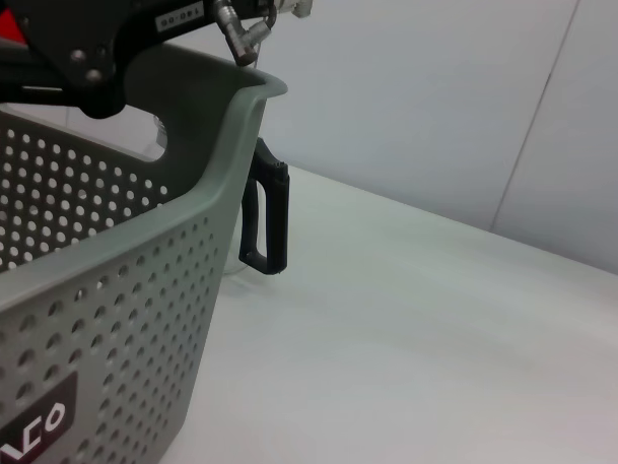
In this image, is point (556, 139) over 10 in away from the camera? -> Yes
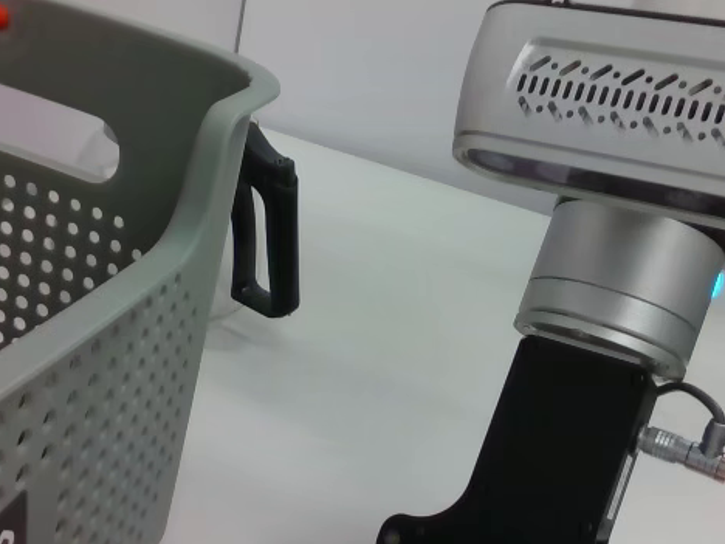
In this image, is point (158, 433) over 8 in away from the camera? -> Yes
